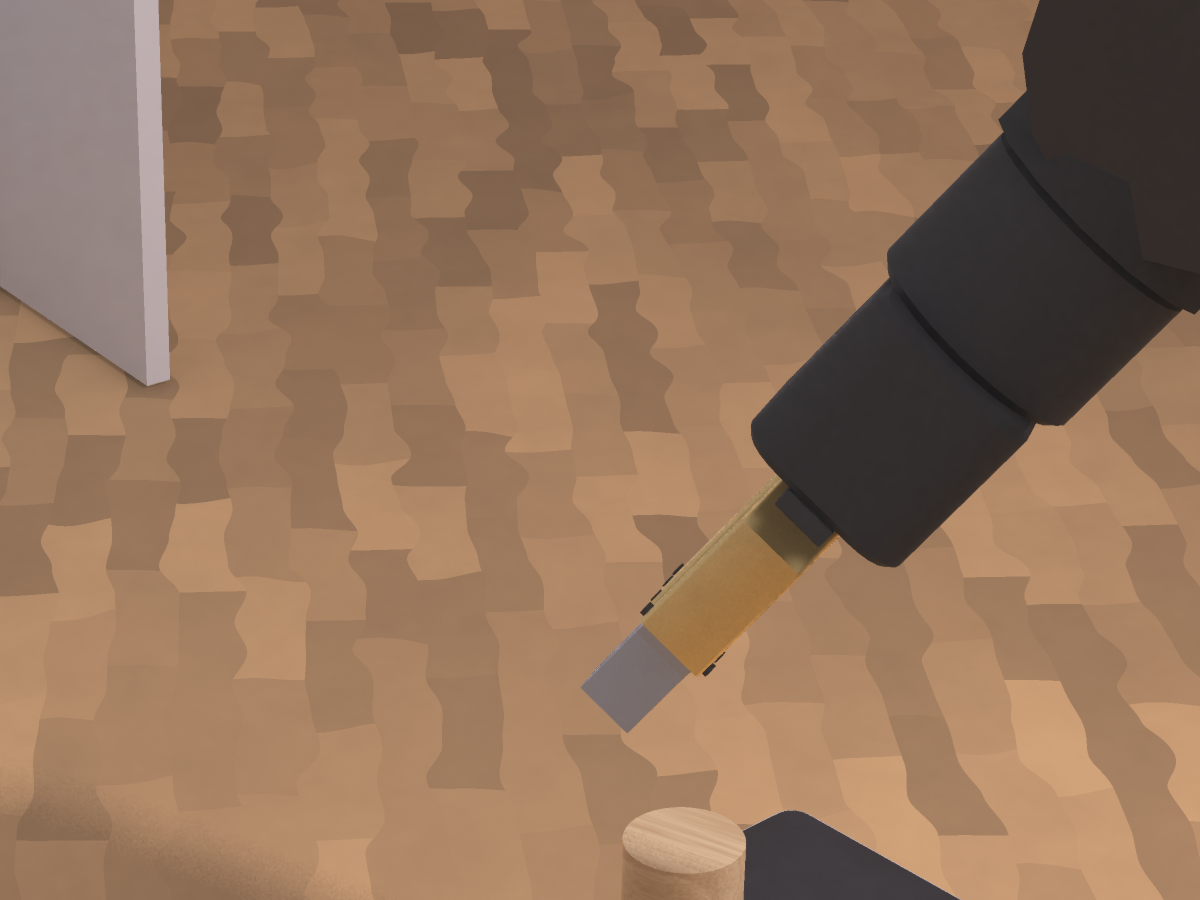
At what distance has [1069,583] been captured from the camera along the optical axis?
1710mm

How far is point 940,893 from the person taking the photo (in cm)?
145.1

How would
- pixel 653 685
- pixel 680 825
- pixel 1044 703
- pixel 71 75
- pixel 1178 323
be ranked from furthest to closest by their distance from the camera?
pixel 1178 323 → pixel 71 75 → pixel 1044 703 → pixel 680 825 → pixel 653 685

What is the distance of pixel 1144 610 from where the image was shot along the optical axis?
168.7 cm

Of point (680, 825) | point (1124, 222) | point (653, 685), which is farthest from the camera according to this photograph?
point (680, 825)

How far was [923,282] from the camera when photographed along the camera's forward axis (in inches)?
39.69

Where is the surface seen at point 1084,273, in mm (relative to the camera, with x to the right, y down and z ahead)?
(133, -49, 990)

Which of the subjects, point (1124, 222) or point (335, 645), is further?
point (335, 645)

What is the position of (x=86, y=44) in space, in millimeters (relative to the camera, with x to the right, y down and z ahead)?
(-261, -206, 1833)

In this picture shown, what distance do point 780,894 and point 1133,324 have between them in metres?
0.499

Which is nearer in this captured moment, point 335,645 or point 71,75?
point 335,645

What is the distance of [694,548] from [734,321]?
0.270 metres

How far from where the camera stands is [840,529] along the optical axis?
101.1 cm

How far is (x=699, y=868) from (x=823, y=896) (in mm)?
125

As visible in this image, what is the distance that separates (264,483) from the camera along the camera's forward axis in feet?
5.851

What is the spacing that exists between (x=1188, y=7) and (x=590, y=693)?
27.6 centimetres

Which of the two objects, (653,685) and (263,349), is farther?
(263,349)

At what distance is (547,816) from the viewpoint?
1512 mm

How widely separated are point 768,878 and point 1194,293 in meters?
0.516

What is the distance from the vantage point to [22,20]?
1.883 metres

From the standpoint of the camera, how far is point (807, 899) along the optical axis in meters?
1.445

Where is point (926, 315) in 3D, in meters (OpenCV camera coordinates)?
(0.091, -0.038, 1.006)

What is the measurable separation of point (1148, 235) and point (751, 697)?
2.140 ft
